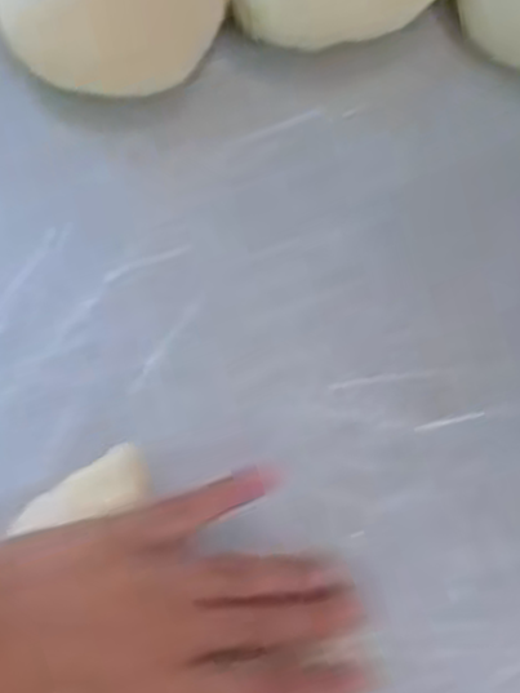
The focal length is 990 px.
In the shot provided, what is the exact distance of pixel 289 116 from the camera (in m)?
0.44

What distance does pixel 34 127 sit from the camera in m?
0.42

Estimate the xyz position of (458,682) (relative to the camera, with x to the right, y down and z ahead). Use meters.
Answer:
(0.075, 0.126, 0.370)

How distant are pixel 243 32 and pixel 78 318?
0.14 metres

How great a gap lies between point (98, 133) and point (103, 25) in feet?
0.14

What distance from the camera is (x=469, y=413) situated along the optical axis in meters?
0.41

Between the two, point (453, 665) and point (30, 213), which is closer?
point (453, 665)

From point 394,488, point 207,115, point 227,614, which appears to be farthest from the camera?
point 207,115

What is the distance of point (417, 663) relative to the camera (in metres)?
0.37

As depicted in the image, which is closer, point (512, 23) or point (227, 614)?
point (227, 614)

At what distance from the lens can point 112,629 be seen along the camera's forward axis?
0.32 metres

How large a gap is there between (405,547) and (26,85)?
0.818ft

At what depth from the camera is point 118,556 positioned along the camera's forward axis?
1.096ft

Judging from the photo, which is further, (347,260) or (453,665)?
(347,260)

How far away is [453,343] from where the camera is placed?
416 mm

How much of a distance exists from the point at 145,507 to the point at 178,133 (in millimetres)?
170

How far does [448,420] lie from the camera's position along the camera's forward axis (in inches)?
15.98

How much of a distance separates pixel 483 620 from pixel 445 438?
0.07 m

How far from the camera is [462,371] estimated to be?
413mm

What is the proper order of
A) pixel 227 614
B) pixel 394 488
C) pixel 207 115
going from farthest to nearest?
pixel 207 115, pixel 394 488, pixel 227 614

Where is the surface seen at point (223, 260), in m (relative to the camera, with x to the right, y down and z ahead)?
(-0.016, -0.035, 0.418)

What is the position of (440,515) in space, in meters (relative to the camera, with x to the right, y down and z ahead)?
(0.070, 0.067, 0.392)

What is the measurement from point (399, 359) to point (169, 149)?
132 millimetres
